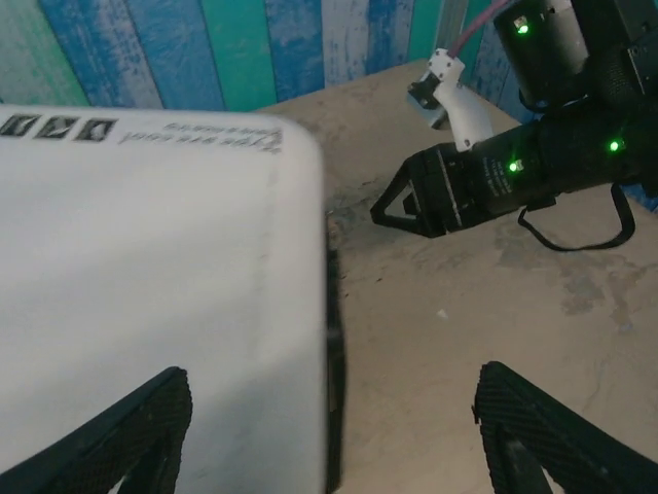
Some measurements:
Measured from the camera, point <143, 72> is 578mm away.
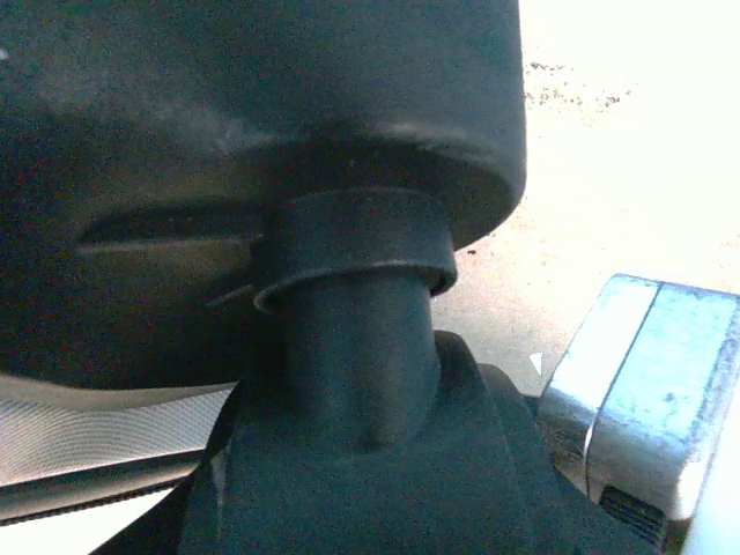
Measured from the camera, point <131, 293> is 70mm away.
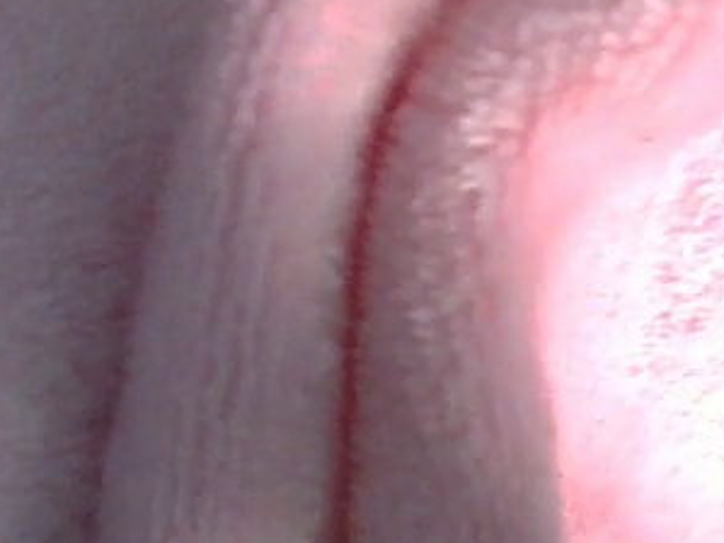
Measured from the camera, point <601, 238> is 101mm away.
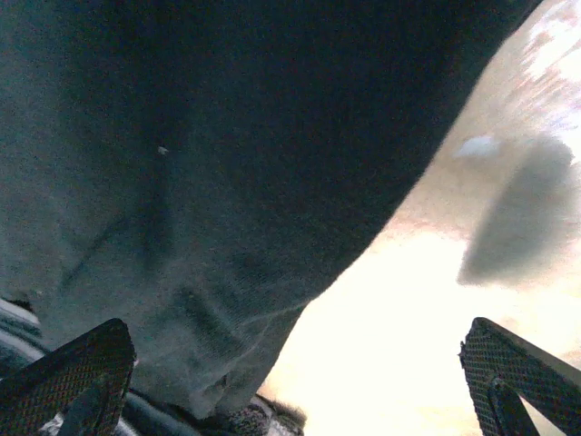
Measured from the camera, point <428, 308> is 112mm away.
